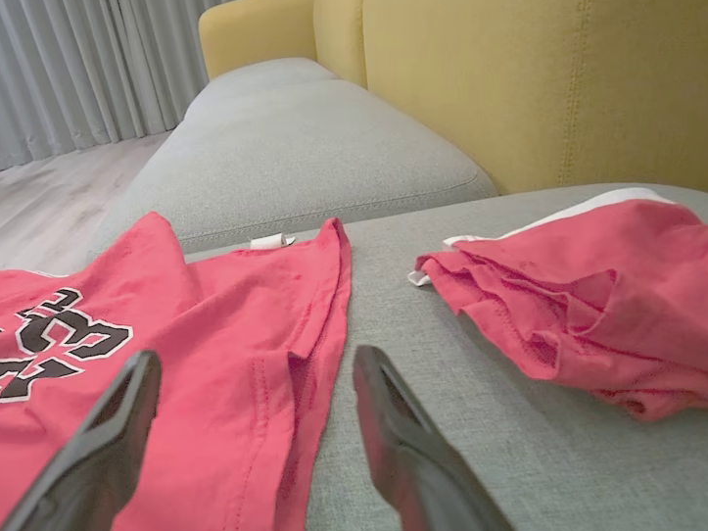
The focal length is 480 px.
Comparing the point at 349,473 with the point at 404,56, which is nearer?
the point at 349,473

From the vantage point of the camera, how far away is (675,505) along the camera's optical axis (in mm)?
179

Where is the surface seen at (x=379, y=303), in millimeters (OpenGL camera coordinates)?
(15, -24, -305)

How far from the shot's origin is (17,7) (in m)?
3.01

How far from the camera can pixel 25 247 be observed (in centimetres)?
164.9

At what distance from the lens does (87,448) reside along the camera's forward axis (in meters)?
0.07

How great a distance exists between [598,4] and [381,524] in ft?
1.79

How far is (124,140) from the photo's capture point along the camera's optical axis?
3.43m

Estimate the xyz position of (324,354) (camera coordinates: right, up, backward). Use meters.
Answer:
(-0.015, -0.047, -0.253)

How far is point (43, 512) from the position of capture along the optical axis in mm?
61

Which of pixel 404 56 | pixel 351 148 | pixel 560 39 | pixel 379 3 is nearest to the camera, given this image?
pixel 560 39

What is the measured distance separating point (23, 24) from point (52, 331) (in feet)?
12.54

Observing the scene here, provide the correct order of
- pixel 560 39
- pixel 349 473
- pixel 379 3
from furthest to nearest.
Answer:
pixel 379 3 > pixel 560 39 > pixel 349 473

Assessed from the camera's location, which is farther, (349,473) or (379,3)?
(379,3)

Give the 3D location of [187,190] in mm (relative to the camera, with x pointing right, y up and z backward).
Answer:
(-236, 109, -676)

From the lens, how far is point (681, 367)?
197mm

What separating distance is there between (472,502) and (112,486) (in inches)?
2.33

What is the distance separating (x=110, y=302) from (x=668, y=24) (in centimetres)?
57.3

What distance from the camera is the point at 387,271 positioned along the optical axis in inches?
13.52

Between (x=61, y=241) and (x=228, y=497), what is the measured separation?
71.96 inches

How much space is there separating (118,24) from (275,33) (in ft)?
4.49

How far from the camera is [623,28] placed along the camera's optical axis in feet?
1.78

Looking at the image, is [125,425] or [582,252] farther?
[582,252]
